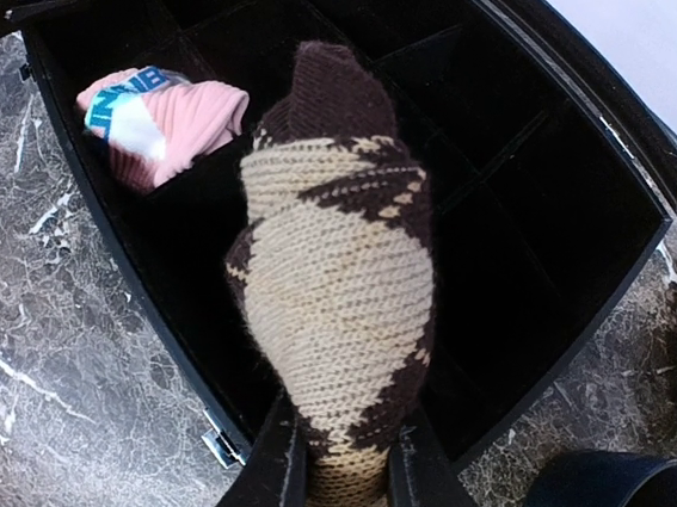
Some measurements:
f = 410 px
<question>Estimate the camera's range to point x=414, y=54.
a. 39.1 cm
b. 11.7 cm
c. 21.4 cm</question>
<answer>c. 21.4 cm</answer>
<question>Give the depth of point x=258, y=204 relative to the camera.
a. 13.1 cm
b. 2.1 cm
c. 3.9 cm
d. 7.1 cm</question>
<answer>d. 7.1 cm</answer>
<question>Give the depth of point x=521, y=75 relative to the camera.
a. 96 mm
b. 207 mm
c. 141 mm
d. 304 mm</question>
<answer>b. 207 mm</answer>
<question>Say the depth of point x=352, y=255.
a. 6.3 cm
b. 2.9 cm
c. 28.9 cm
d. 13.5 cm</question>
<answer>a. 6.3 cm</answer>
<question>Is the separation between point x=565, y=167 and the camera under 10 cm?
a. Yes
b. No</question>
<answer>b. No</answer>
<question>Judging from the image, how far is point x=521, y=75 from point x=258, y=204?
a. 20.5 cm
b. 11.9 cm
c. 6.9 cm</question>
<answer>a. 20.5 cm</answer>
